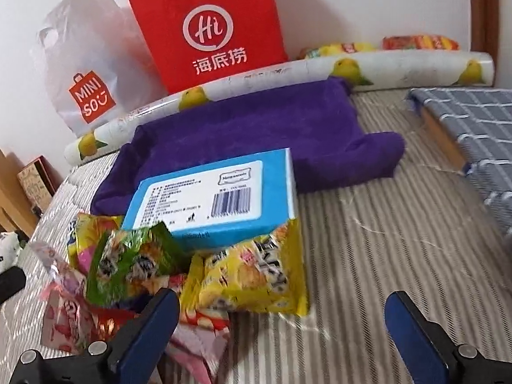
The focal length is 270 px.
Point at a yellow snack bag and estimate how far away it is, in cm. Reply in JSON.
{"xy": [257, 274], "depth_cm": 16.0}
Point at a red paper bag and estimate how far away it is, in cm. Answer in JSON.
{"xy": [208, 21], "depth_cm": 34.6}
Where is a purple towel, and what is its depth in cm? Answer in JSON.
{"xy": [307, 118], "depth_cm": 36.8}
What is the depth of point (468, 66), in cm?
34.4
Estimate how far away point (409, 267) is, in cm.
20.0
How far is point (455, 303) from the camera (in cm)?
17.0
